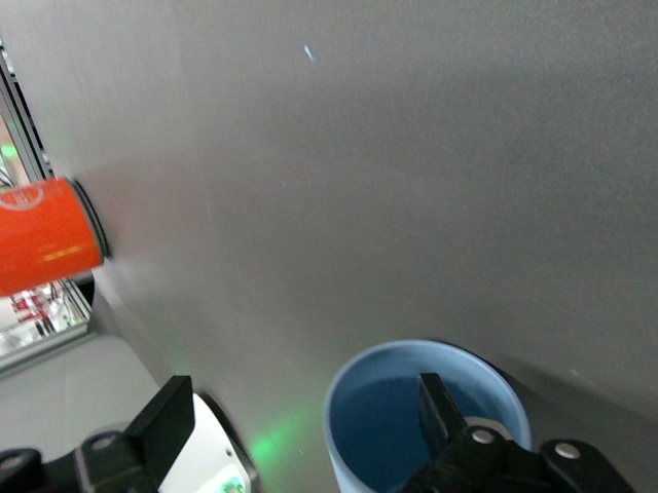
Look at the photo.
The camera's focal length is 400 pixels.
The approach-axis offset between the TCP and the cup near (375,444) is 17 millimeters.
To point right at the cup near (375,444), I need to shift 30 millimeters to the right and 29 millimeters down.
